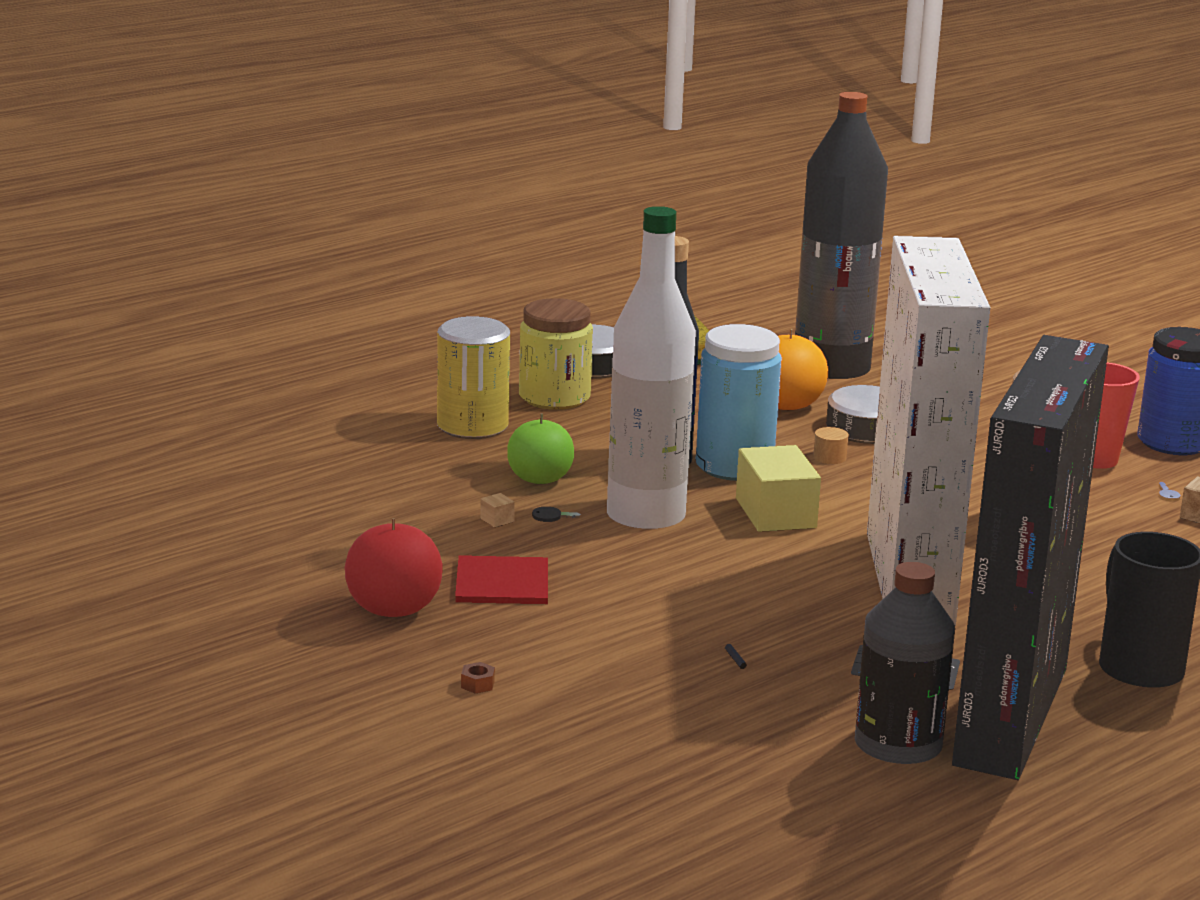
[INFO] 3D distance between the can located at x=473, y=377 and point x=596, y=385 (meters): 0.22
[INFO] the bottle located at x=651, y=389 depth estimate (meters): 2.07
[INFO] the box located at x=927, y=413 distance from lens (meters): 1.89
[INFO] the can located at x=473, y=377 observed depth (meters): 2.28
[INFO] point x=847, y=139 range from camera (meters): 2.41
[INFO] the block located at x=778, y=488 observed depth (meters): 2.11
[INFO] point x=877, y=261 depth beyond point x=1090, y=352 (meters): 0.71
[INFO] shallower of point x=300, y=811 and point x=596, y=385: point x=300, y=811
